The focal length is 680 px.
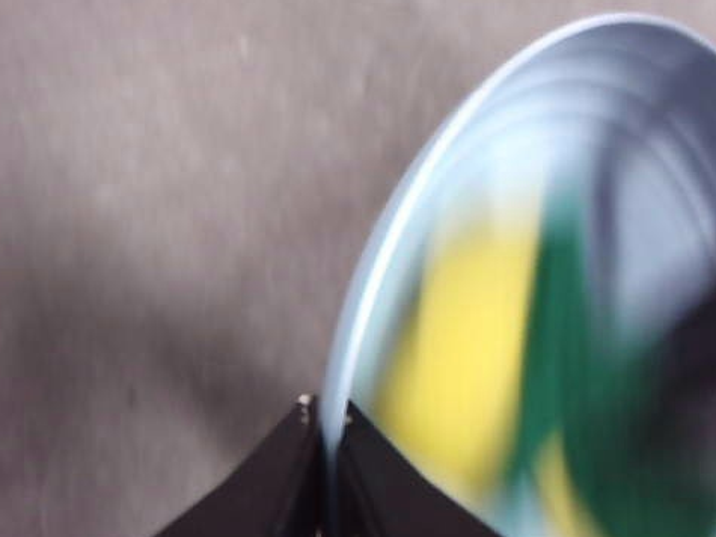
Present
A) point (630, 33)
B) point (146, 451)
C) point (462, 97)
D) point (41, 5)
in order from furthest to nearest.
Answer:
point (462, 97), point (41, 5), point (146, 451), point (630, 33)

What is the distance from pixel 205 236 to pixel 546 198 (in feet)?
0.707

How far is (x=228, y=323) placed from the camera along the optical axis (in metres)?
0.333

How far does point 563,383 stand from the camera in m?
0.188

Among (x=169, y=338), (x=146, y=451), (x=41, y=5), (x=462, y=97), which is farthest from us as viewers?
(x=462, y=97)

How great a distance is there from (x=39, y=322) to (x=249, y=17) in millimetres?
237

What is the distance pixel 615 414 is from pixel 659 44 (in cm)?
10.0

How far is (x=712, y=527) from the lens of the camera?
20.1cm

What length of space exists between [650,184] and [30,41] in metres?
0.342

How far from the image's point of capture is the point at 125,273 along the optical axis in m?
0.332

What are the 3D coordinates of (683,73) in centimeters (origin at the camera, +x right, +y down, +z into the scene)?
(8.7, -5.2, 18.9)

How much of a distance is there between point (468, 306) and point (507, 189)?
0.031 meters

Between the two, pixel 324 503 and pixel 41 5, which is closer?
pixel 324 503

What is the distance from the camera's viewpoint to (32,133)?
0.358 m

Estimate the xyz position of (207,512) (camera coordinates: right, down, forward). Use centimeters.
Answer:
(-1.9, 3.1, 8.7)

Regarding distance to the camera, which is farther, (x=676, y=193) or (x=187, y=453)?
(x=187, y=453)

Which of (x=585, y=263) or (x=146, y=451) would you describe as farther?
(x=146, y=451)

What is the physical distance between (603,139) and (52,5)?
34.6cm

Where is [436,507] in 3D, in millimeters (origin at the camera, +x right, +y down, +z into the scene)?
(10, 31, 88)

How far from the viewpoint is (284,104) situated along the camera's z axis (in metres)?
0.412

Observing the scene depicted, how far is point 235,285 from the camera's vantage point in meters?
0.344

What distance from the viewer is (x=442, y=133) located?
147mm

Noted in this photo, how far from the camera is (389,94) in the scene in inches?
17.26
